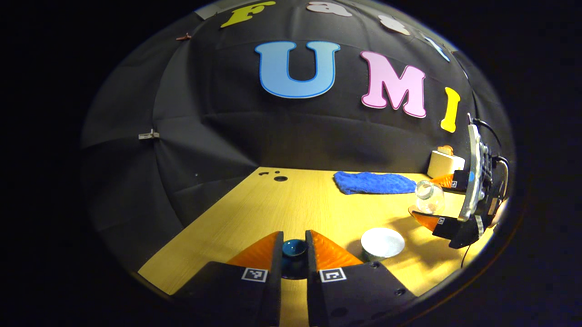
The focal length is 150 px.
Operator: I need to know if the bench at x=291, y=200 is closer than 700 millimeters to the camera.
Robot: Yes
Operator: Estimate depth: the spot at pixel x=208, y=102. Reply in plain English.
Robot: Estimated at 515 millimeters.
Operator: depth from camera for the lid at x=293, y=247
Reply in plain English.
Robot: The lid at x=293, y=247 sits about 109 millimeters away.
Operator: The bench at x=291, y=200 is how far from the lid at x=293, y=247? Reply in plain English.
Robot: Around 302 millimeters.
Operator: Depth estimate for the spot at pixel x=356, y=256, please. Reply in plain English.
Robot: Around 194 millimeters.
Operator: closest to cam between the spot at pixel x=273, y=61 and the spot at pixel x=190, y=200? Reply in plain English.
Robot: The spot at pixel x=273, y=61 is nearer the lens.
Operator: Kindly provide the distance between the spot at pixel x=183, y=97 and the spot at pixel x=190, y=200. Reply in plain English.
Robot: Straight line: 540 millimeters.
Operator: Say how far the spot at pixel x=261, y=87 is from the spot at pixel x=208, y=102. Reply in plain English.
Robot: The distance is about 258 millimeters.
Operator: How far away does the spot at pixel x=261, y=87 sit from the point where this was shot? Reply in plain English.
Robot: About 483 millimeters from the camera.
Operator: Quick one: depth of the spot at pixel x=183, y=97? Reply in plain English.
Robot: Approximately 447 millimeters.
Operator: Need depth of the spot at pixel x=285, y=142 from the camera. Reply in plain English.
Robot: Its depth is about 597 millimeters.
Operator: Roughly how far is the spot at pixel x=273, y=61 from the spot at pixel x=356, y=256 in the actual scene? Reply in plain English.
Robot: Straight line: 711 millimeters.
